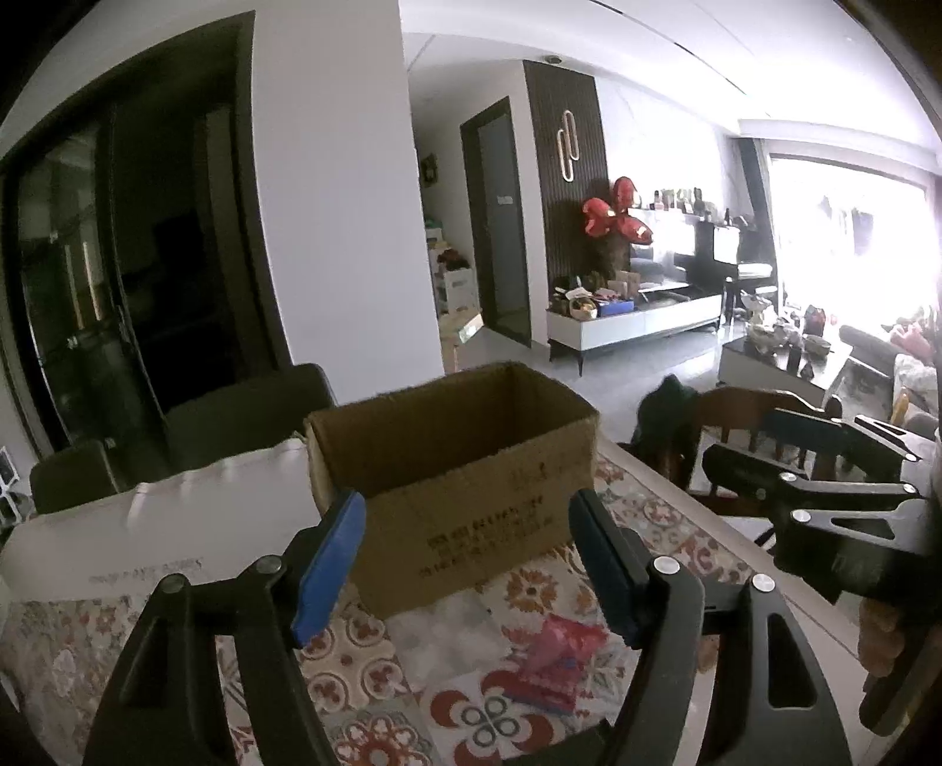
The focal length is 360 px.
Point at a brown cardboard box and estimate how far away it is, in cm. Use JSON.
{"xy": [469, 466], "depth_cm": 24.5}
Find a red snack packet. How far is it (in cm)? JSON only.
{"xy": [551, 676], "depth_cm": 21.0}
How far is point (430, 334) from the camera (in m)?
1.461
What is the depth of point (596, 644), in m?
0.225
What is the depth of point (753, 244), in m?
2.949
